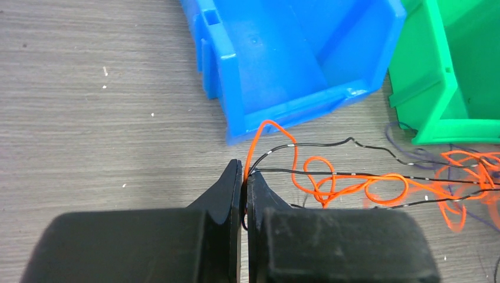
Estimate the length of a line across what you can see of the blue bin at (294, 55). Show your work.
Real size ≈ 16.3 cm
Opposite edges: (201, 72), (385, 72)
Size in the image = 385 - 201 = 184 px
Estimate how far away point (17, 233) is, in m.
0.207
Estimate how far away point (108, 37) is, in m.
0.267
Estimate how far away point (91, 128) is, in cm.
23.9
